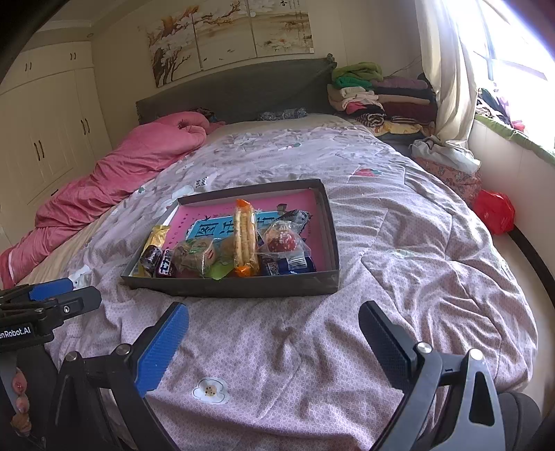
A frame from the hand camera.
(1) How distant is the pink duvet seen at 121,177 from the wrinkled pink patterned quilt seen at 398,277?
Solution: 88.6 centimeters
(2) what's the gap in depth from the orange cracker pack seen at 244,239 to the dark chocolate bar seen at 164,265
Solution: 4.1 centimeters
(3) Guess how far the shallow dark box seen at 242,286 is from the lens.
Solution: 22.5 centimeters
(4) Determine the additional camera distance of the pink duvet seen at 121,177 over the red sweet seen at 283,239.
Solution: 40.5 centimeters
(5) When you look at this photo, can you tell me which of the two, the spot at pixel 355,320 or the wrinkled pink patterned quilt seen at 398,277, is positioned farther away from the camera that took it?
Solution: The wrinkled pink patterned quilt seen at 398,277
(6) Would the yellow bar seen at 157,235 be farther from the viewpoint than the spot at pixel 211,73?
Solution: No
